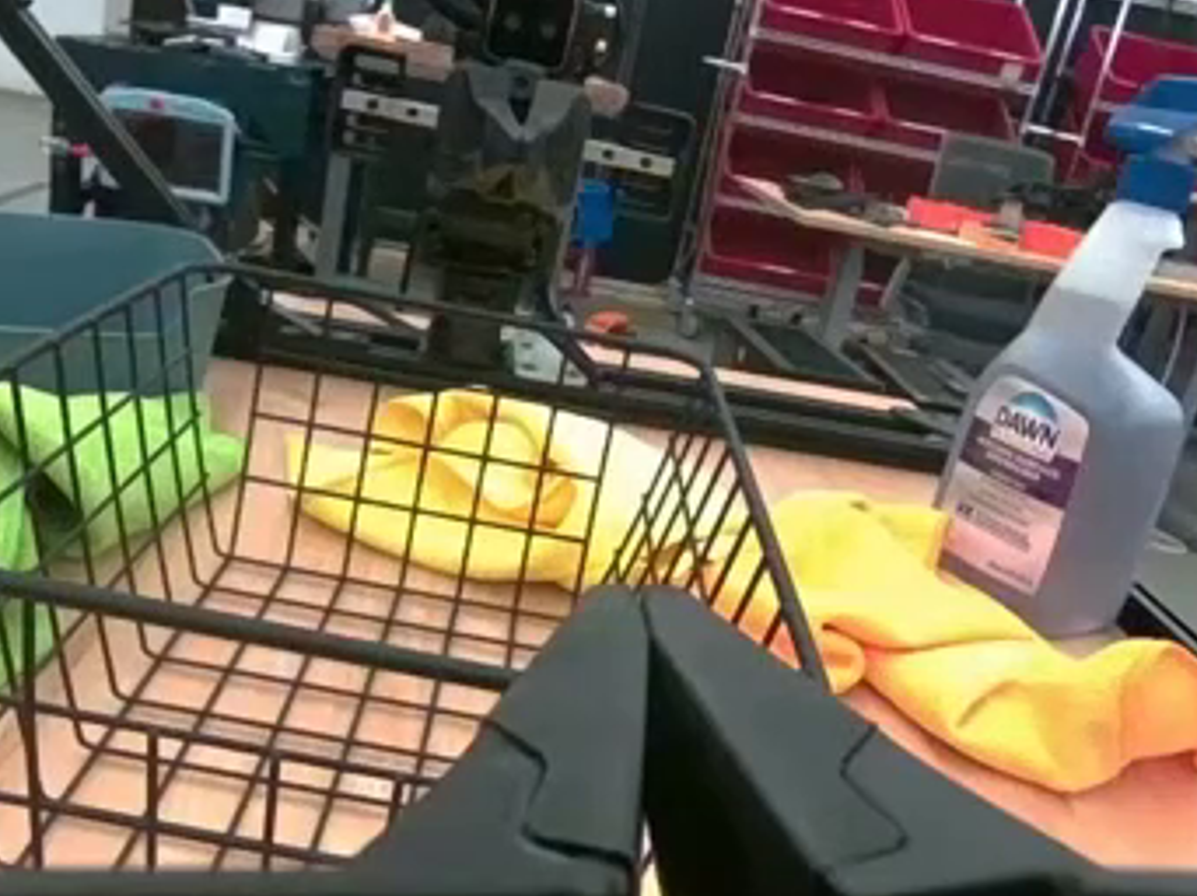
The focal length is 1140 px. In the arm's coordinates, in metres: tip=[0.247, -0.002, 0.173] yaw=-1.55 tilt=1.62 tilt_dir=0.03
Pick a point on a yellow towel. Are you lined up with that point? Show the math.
Yellow towel: at (502, 488)
Where the gripper would land if lowered straight down: below the picture
Error right in the picture ≈ -0.005 m
Error up in the picture ≈ 0.390 m
Picture right, in the arm's axes = (cos(yaw), sin(yaw)) = (cos(-1.55), sin(-1.55)) = (0.021, -1.000)
Picture up, in the arm's axes = (-sin(yaw), cos(yaw)) = (1.000, 0.021)
Move = error right * picture right + error up * picture up = -0.005 * (0.021, -1.000) + 0.390 * (1.000, 0.021) = (0.390, 0.013) m
New position = tip + move = (0.247, -0.002) + (0.390, 0.013) = (0.637, 0.011) m
Distance to move = sqrt(0.390^2 + 0.013^2) = 0.390 m
Lined up (within 0.02 m)? 0.390 >= 0.02, so no
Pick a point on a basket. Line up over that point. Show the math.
Basket: at (260, 694)
Where the gripper would land if lowered straight down: below the picture
Error right in the picture ≈ -0.080 m
Error up in the picture ≈ 0.250 m
Picture right, in the arm's axes = (cos(yaw), sin(yaw)) = (cos(-1.55), sin(-1.55)) = (0.021, -1.000)
Picture up, in the arm's axes = (-sin(yaw), cos(yaw)) = (1.000, 0.021)
Move = error right * picture right + error up * picture up = -0.080 * (0.021, -1.000) + 0.250 * (1.000, 0.021) = (0.248, 0.085) m
New position = tip + move = (0.247, -0.002) + (0.248, 0.085) = (0.495, 0.083) m
Distance to move = sqrt(0.248^2 + 0.085^2) = 0.262 m
Lined up to begin with (within 0.02 m)? 0.262 >= 0.02, so no
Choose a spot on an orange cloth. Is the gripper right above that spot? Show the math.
Orange cloth: at (1044, 712)
Where the gripper would land if lowered straight down: below the picture
Error right in the picture ≈ 0.216 m
Error up in the picture ≈ 0.290 m
Picture right, in the arm's axes = (cos(yaw), sin(yaw)) = (cos(-1.55), sin(-1.55)) = (0.021, -1.000)
Picture up, in the arm's axes = (-sin(yaw), cos(yaw)) = (1.000, 0.021)
Move = error right * picture right + error up * picture up = 0.216 * (0.021, -1.000) + 0.290 * (1.000, 0.021) = (0.295, -0.210) m
New position = tip + move = (0.247, -0.002) + (0.295, -0.210) = (0.542, -0.212) m
Distance to move = sqrt(0.295^2 + (-0.210)^2) = 0.362 m
Lined up (within 0.02 m)? 0.362 >= 0.02, so no
